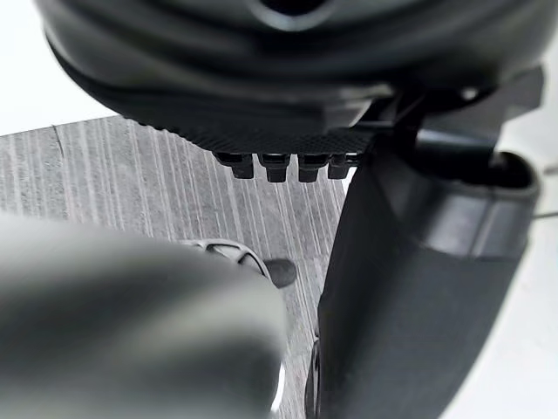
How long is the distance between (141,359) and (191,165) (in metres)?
0.591

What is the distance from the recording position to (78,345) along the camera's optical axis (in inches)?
2.79

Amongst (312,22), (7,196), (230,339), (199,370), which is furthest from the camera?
(7,196)

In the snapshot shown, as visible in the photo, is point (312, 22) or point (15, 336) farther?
point (15, 336)

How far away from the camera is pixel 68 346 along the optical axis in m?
0.069

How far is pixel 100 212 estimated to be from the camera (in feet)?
1.921

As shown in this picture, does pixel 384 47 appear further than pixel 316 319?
No

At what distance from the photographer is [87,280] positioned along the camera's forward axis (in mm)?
109

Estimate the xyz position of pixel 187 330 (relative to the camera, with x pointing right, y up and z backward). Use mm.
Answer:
(-42, -44, -106)

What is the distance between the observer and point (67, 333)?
0.240 feet

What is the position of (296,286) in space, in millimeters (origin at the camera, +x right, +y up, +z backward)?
(15, -152, -615)

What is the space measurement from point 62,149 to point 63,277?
0.670 metres

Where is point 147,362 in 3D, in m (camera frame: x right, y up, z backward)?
(-0.045, -0.044, -0.082)

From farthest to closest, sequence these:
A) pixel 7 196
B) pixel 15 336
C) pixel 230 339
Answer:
pixel 7 196 → pixel 230 339 → pixel 15 336

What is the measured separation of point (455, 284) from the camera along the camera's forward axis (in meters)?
0.043

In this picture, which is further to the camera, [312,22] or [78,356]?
[78,356]

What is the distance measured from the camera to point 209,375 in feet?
0.321

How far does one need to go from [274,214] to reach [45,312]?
1.792 ft

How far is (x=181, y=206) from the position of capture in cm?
60.4

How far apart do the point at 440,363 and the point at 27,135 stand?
2.786 ft

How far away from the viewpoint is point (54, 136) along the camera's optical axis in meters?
0.586

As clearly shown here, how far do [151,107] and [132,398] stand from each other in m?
0.076

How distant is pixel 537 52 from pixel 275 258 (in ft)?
1.925
